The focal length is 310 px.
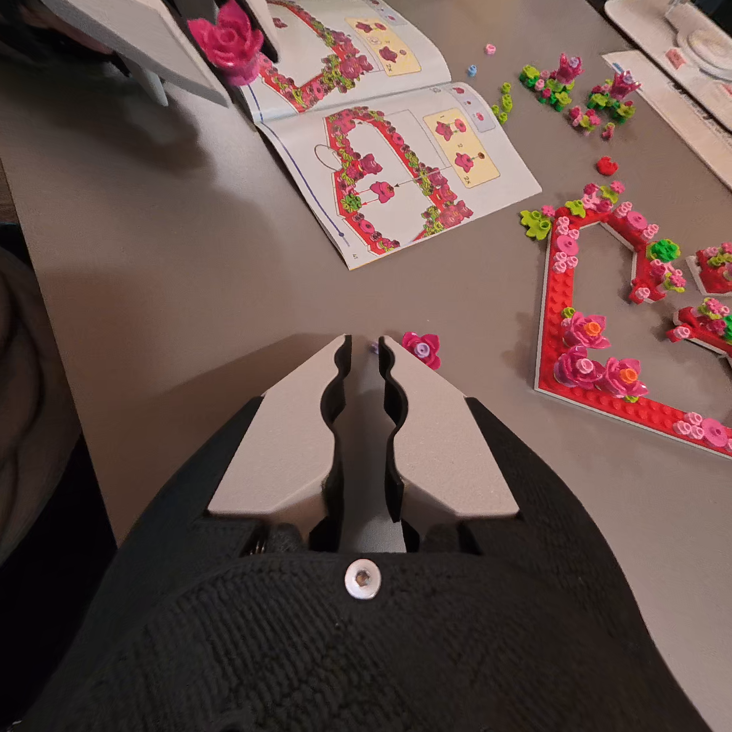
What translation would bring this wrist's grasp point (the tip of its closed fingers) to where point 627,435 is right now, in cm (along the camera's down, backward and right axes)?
(5.3, -2.2, 15.0)

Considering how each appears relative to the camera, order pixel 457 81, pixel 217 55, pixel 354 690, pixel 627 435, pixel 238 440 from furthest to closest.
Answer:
pixel 457 81
pixel 627 435
pixel 217 55
pixel 238 440
pixel 354 690

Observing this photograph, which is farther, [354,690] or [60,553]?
[60,553]

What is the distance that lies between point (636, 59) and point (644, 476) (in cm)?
43.3

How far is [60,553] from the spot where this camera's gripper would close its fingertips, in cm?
25.1

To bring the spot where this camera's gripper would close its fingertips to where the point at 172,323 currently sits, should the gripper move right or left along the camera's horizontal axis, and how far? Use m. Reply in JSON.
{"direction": "left", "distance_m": 0.095}

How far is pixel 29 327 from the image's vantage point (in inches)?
7.85

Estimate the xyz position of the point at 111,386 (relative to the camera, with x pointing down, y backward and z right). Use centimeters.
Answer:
(0.9, -13.8, -11.4)

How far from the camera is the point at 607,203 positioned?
212 mm

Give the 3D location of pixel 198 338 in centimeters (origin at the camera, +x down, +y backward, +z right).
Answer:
(-1.4, -15.2, -8.3)

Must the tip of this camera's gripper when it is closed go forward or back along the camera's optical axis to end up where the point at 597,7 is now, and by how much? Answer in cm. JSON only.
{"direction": "forward", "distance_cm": 19.8}

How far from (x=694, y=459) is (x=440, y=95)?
0.296m

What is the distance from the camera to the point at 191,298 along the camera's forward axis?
0.516ft

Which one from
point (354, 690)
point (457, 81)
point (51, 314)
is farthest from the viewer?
point (457, 81)

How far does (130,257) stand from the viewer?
15.9 centimetres

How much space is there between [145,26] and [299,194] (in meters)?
0.097

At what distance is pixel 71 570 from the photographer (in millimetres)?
206

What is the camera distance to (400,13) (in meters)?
0.275

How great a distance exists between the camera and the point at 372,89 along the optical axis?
227mm

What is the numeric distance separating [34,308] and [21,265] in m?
0.055

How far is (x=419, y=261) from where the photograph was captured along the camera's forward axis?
191mm

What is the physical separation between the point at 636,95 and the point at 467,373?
364 mm

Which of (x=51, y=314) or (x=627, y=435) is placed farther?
(x=627, y=435)

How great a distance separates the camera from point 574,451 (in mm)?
166

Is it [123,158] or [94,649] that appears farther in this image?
[123,158]

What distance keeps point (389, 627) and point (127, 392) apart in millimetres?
147

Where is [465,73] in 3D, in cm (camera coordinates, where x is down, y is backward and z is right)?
(-25.1, -26.4, 8.6)
